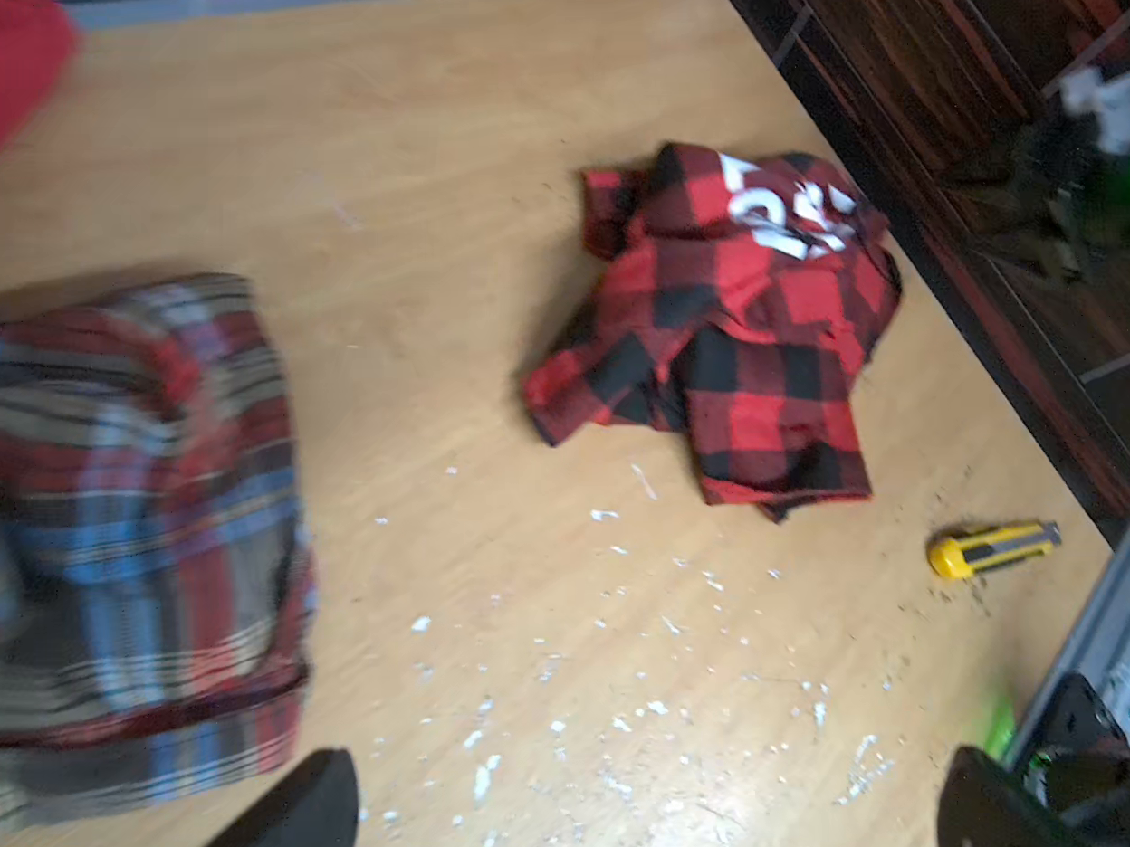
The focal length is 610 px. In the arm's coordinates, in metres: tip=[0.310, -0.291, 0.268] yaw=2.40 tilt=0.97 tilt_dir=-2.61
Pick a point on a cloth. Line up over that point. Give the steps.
Cloth: at (31, 593)
Where the gripper would land: (423, 758)
Error right in the image ≈ -0.151 m
Error up in the image ≈ 0.053 m
Image right, in the arm's axes = (cos(yaw), sin(yaw)) = (cos(2.40), sin(2.40)) = (-0.737, 0.675)
Image up, in the arm's axes = (-sin(yaw), cos(yaw)) = (-0.675, -0.737)
Move = error right · image right + error up · image up = -0.151 · (-0.737, 0.675) + 0.053 · (-0.675, -0.737) = (0.076, -0.141) m
Target = tip + move = (0.310, -0.291) + (0.076, -0.141) = (0.386, -0.432) m
Length of the move = √(0.076² + (-0.141)²) = 0.160 m
Lined up before moving (within 0.02 m)? 0.160 ≥ 0.02, so no
